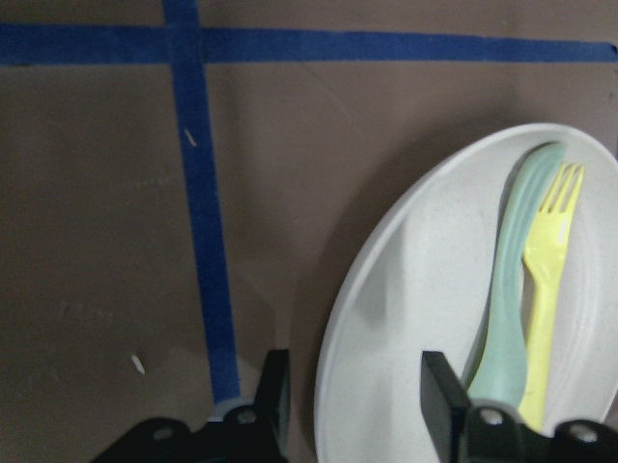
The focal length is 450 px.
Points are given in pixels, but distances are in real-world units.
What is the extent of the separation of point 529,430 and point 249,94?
0.125m

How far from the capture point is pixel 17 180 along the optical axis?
123 mm

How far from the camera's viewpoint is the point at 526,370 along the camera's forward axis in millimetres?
228

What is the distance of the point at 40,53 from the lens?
0.119 meters

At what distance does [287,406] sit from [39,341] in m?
0.077

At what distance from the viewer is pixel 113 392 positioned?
5.85 inches

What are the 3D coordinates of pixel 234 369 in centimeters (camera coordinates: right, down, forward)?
(-3.1, 5.2, 16.9)

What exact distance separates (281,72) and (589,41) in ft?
0.562

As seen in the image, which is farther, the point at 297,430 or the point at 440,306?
the point at 440,306

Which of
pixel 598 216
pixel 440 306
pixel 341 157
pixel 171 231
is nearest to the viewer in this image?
pixel 171 231

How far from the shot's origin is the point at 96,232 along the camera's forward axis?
136 millimetres

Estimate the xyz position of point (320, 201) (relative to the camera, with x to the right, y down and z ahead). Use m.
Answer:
(0.001, -0.011, 0.171)

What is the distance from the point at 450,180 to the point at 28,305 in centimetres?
15.9

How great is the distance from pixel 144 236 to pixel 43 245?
0.028m

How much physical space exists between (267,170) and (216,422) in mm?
85

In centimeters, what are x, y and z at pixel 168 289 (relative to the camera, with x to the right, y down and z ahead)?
(-4.9, 2.0, 15.0)

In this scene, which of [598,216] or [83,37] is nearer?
[83,37]

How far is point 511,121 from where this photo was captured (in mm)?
211

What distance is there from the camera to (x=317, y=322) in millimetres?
183

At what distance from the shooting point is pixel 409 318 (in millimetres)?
203

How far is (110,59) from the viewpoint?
0.418 feet

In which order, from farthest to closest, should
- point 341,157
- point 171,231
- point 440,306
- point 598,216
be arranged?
point 598,216 > point 440,306 > point 341,157 > point 171,231

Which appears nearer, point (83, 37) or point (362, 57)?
point (83, 37)
